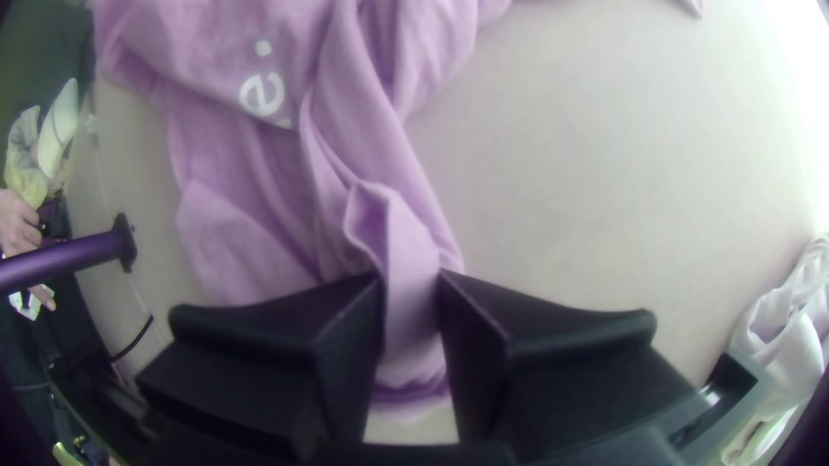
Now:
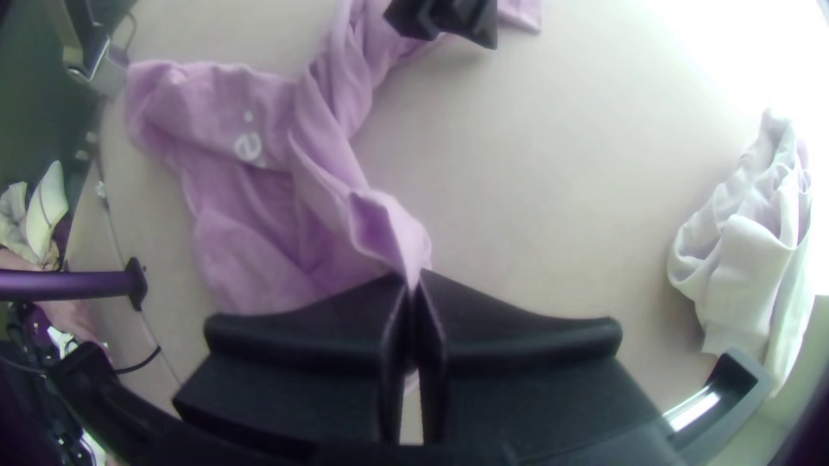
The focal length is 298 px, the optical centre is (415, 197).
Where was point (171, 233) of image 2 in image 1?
[160, 193]
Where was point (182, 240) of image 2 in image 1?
[172, 205]
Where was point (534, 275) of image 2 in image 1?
hidden
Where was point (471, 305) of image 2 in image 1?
on the gripper
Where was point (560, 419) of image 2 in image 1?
on the gripper
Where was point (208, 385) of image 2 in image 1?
on the gripper
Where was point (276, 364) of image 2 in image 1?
on the gripper
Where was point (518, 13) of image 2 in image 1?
out of view
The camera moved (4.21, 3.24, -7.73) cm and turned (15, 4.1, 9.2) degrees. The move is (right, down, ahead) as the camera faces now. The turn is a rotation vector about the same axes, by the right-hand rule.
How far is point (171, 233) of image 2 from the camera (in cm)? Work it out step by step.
Same point in image 1: (160, 193)
Lens distortion: too large to triangulate
Depth by eye ≈ 21.4 cm
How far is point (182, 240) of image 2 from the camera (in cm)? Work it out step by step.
Same point in image 1: (172, 205)
Lens distortion: too large to triangulate
Depth by eye ≈ 21.1 cm
